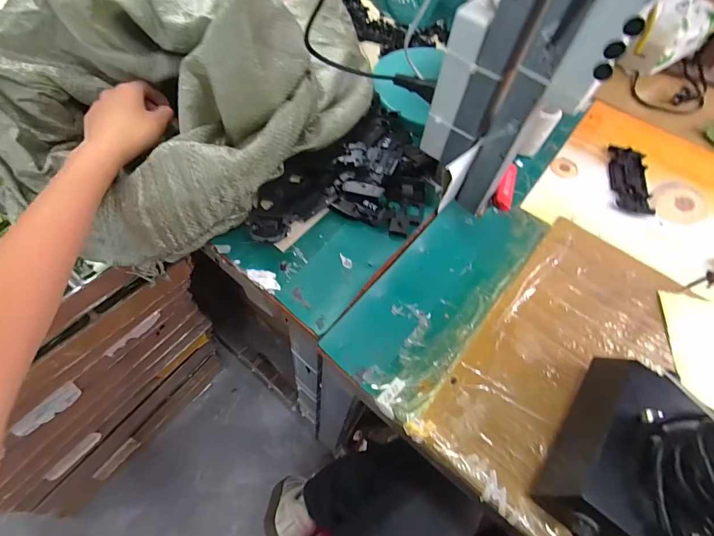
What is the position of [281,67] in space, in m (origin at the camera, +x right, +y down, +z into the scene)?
(-0.073, -0.194, 0.348)

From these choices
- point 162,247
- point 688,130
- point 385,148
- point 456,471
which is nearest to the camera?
point 456,471

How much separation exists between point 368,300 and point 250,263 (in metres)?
0.13

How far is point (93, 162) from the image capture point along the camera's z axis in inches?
12.38

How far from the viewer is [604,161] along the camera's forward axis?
19.95 inches

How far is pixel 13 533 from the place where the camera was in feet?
2.66

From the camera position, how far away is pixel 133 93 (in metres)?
0.37

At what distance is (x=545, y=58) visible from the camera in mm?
285

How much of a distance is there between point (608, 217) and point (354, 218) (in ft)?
1.03

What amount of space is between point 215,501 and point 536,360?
91.9 cm

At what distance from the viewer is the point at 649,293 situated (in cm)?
40.8

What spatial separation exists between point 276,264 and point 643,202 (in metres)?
0.45

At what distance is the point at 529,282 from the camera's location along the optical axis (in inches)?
15.82

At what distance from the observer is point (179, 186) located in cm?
33.1

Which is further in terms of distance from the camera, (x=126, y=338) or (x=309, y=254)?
(x=126, y=338)

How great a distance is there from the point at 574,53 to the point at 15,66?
51.8 cm

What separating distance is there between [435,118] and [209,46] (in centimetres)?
23.2

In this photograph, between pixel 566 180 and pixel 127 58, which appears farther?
pixel 566 180

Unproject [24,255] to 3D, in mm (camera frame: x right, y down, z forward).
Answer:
(-240, -10, 265)

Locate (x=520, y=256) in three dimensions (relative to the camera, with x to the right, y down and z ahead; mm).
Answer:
(184, -14, 423)

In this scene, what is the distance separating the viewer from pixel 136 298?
1.904 ft

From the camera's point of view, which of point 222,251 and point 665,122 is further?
point 665,122

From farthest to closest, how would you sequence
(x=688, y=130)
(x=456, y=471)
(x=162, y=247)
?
(x=688, y=130) > (x=162, y=247) > (x=456, y=471)
